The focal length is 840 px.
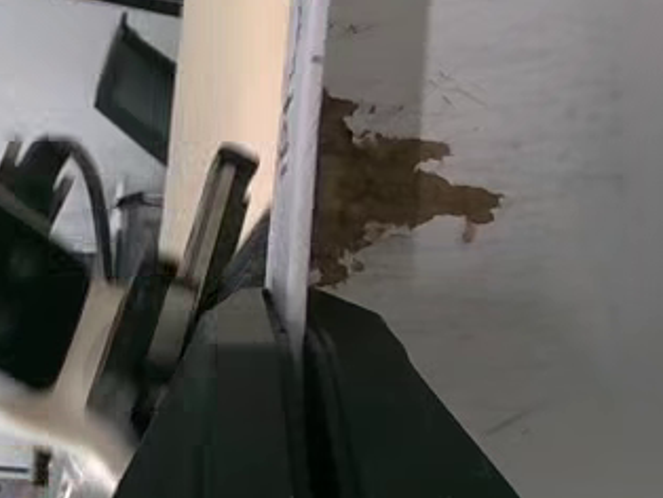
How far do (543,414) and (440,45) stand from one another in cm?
5.5

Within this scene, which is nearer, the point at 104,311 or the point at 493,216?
the point at 493,216

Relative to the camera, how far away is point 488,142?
0.126 m

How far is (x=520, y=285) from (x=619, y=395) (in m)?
0.020

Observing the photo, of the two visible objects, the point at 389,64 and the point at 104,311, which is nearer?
the point at 389,64

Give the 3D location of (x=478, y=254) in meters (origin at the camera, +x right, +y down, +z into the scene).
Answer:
(0.020, 0.001, 0.123)

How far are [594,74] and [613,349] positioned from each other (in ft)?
0.136

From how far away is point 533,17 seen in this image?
0.132m

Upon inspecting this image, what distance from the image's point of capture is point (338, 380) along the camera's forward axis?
0.075 meters

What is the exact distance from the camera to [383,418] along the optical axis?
7.1cm

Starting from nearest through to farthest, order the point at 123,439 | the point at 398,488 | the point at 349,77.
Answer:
the point at 398,488, the point at 349,77, the point at 123,439

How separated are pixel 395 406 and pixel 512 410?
52 mm

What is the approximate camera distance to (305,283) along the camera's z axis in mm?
87

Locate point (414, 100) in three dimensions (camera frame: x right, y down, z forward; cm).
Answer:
(1.2, -2.1, 12.2)

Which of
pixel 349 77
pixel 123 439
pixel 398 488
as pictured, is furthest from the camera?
pixel 123 439

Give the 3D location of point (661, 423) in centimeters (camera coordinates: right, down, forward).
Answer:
(4.6, 2.5, 12.5)

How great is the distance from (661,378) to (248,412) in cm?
7.7

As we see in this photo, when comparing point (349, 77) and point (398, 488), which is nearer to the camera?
point (398, 488)

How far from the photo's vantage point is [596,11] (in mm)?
136

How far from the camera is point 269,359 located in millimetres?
77

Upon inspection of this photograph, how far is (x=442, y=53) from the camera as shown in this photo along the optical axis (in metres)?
0.126

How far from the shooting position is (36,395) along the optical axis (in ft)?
0.634
